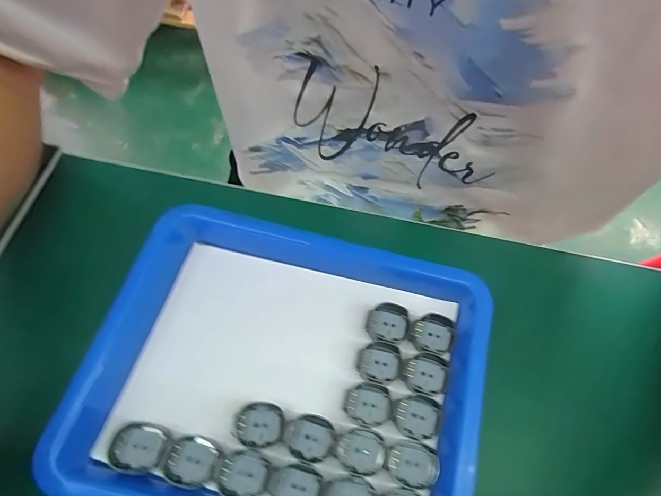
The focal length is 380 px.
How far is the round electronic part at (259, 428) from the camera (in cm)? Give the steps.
Opposite edges: (234, 422), (284, 422)
Actual size ≈ 2.8 cm
Apparent size = 284 - 234 = 50 px
Depth = focal length × actual size / apparent size = 380 × 2.8 / 50 = 21.3 cm
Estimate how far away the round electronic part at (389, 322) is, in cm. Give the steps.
Opposite edges: (365, 323), (409, 322)
Actual size ≈ 2.8 cm
Apparent size = √((409 - 365)² + (323 - 322)²) = 44 px
Depth = focal length × actual size / apparent size = 380 × 2.8 / 44 = 24.2 cm
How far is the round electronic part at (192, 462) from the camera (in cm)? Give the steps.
Opposite edges: (200, 437), (182, 486)
Actual size ≈ 2.8 cm
Apparent size = √((200 - 182)² + (486 - 437)²) = 52 px
Depth = focal length × actual size / apparent size = 380 × 2.8 / 52 = 20.5 cm
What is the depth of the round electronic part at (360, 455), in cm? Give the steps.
Opposite edges: (336, 452), (385, 452)
Actual size ≈ 2.8 cm
Apparent size = 385 - 336 = 49 px
Depth = focal length × actual size / apparent size = 380 × 2.8 / 49 = 21.7 cm
